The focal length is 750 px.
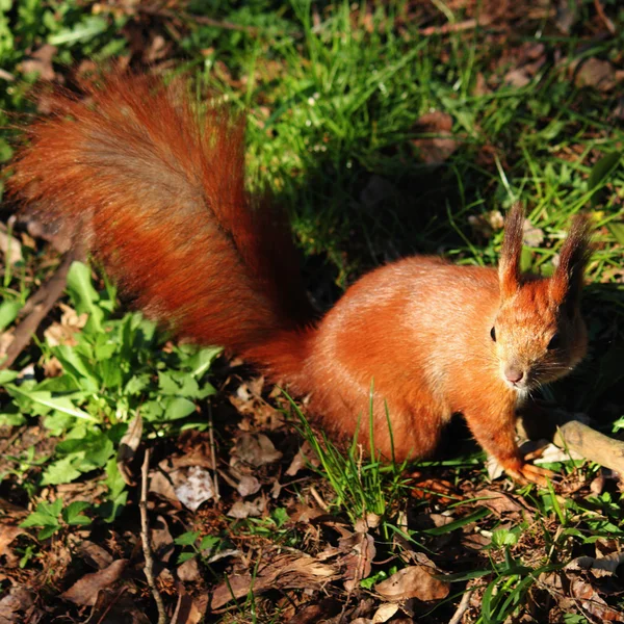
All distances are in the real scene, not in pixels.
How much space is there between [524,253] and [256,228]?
1183mm

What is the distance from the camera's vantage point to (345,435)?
2.89 m

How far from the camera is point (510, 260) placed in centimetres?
236

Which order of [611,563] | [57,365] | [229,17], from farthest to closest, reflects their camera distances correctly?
[229,17] → [57,365] → [611,563]

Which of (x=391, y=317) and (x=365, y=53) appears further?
(x=365, y=53)

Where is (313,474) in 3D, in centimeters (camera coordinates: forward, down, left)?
(289, 63, -1)

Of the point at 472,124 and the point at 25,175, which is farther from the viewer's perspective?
the point at 472,124

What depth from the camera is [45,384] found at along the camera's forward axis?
9.87 feet

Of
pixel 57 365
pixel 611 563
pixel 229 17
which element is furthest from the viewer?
pixel 229 17

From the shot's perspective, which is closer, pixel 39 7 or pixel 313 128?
pixel 313 128

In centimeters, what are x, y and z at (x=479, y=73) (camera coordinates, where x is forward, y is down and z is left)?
(404, -129, -91)

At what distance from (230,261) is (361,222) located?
1.08 metres

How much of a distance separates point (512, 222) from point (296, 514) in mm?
1291

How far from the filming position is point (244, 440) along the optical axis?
3.04m

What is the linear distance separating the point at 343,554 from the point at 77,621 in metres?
0.91

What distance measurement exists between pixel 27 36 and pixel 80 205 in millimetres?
2491

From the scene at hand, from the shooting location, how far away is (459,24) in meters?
4.25

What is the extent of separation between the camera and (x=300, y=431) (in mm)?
2781

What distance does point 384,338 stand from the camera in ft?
8.75

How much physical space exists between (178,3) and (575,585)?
3.95 meters

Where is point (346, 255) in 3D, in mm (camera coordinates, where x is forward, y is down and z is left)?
(3576, -272, -167)

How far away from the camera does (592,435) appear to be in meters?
2.53

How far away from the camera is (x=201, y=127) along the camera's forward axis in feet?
8.66
